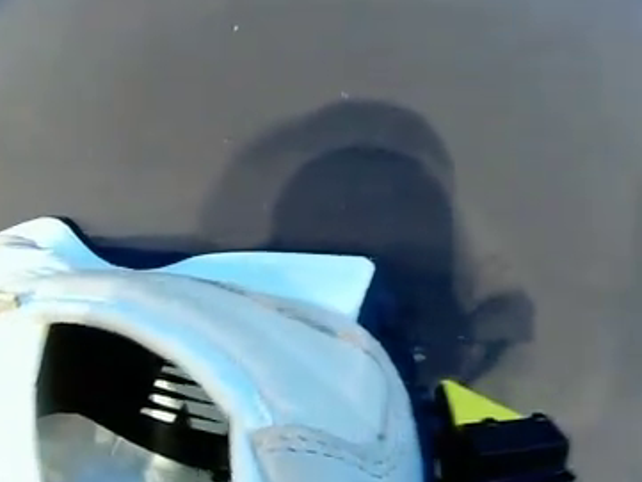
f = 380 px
Compute the depth of pixel 143,40 in camera coordinates.
A) 286 mm
B) 155 mm
=> B
How far is pixel 219,171 from where the picture was taken?
A) 222 mm
B) 151 mm
=> B
From where the camera stands, is pixel 77,162 or pixel 555,292 closer?
A) pixel 77,162
B) pixel 555,292
=> B
camera to pixel 120,208 distance pls
A) 83 mm
B) 156 mm
C) 44 mm
D) 296 mm
=> B
Depth of pixel 628,187 from the viewer?
A) 133 mm
B) 70 mm
C) 254 mm
=> A
